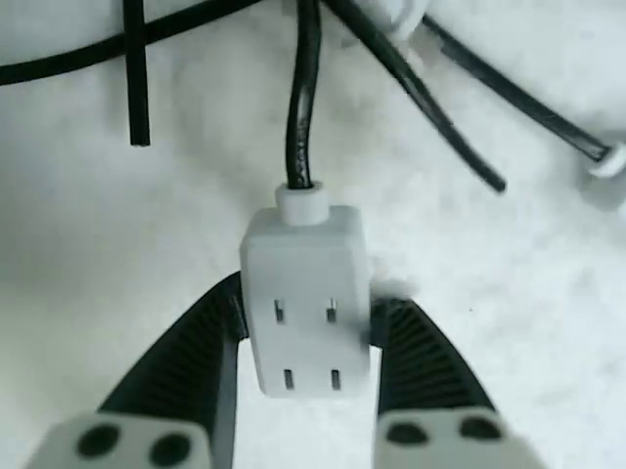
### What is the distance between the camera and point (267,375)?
Its depth is about 5 in.

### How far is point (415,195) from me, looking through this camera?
Close to 6 in.

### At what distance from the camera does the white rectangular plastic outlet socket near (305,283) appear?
Looks like 4 in.

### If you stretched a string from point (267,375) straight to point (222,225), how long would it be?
My estimate is 2 in.

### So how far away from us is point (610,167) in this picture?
It's roughly 5 in from the lens.

